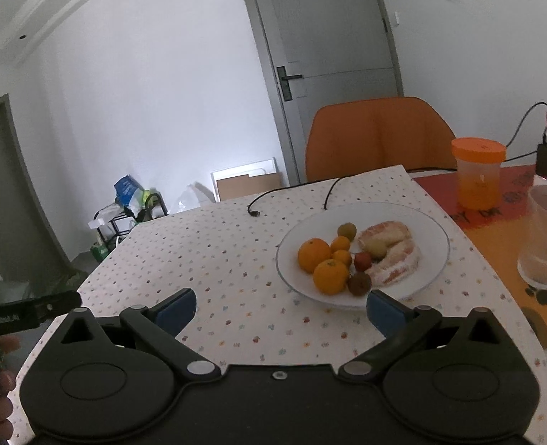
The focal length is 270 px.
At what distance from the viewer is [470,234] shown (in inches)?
11.89

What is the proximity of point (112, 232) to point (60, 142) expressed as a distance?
97.1 centimetres

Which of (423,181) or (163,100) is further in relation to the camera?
(163,100)

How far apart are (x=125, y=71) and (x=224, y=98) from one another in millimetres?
806

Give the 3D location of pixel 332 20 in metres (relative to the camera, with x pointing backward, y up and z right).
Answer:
(-1.269, 1.244, 0.350)

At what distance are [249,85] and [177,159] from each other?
71.1cm

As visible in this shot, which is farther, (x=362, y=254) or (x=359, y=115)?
(x=359, y=115)

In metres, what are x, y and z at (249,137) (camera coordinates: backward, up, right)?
(-1.680, 0.553, -0.155)

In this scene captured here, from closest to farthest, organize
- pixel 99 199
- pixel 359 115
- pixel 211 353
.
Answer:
pixel 211 353 → pixel 359 115 → pixel 99 199

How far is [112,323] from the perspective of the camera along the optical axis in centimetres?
7.5

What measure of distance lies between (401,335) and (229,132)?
1751mm

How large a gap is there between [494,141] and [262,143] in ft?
4.902

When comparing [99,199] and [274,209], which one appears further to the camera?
[99,199]

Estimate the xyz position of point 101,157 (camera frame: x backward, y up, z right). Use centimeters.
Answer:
(-177.5, 52.4, -138.0)

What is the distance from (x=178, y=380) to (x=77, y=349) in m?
0.031

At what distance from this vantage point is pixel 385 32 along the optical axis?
125.8cm

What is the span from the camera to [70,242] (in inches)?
85.03

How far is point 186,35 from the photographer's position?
4.504 feet

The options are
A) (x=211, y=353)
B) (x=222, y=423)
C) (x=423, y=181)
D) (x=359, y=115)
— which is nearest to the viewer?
(x=222, y=423)

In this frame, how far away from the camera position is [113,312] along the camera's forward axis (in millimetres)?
338

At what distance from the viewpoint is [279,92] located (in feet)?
4.976

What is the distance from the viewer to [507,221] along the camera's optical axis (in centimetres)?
29.5

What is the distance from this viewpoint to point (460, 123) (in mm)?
920
